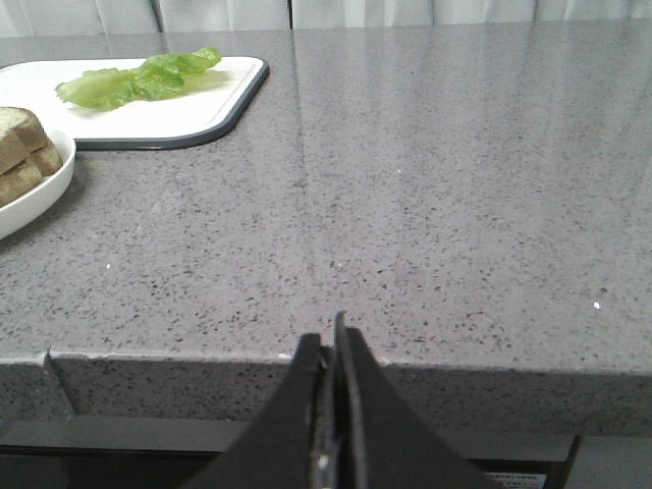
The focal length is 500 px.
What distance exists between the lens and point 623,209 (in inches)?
10.88

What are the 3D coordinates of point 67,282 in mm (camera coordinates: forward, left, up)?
(243, 123, -24)

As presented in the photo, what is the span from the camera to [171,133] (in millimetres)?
383

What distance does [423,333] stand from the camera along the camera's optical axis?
20.4 cm

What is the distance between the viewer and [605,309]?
0.21 meters

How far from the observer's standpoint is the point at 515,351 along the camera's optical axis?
0.636 ft

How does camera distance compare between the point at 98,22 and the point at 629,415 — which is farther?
the point at 98,22

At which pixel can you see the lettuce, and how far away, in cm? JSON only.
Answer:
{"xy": [138, 80], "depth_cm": 46.0}

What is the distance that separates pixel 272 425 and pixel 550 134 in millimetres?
353

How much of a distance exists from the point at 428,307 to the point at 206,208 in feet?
0.49

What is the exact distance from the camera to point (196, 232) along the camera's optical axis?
0.904ft

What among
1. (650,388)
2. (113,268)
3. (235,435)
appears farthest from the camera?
(113,268)

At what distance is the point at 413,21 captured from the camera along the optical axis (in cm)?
72.5

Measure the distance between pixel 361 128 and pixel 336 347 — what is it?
0.31 metres

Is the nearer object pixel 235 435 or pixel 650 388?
pixel 650 388

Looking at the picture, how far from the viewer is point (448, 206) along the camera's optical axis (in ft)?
0.94

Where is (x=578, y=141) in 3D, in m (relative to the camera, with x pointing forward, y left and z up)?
(0.357, -0.180, 0.065)

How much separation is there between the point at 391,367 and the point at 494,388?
0.130 ft
